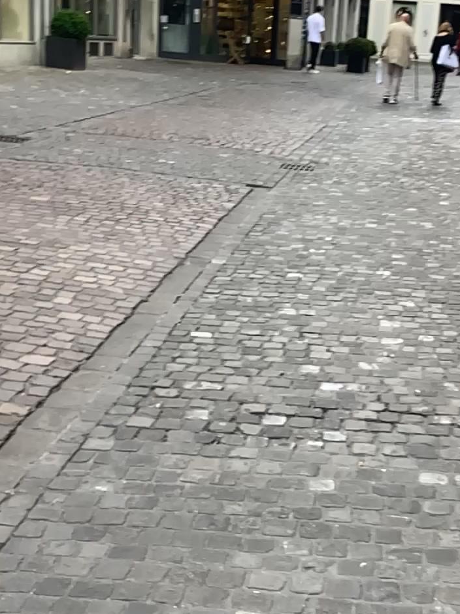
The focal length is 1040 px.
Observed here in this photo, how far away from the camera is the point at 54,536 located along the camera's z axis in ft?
9.50

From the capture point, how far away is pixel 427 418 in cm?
382

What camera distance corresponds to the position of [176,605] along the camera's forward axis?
2.55 meters

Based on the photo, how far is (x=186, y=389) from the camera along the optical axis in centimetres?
406

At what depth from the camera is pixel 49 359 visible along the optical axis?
14.1 ft

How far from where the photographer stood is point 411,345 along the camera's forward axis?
4688mm

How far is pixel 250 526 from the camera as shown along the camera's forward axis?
9.77 ft
